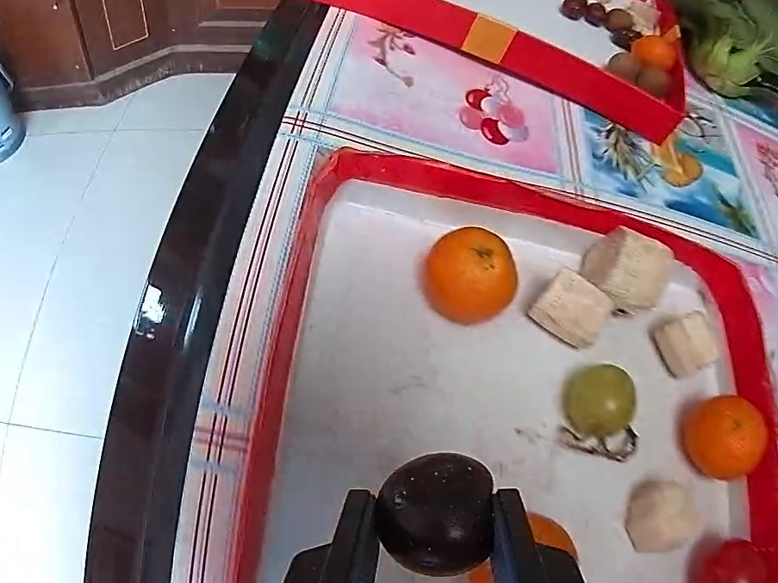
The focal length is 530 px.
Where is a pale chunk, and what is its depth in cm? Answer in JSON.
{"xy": [569, 310], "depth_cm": 19.8}
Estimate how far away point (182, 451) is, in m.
0.164
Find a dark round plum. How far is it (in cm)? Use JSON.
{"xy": [436, 519], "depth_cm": 10.9}
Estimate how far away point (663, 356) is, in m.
0.224
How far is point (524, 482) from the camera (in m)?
0.189
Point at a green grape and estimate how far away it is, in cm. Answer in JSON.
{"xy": [598, 395], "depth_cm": 18.6}
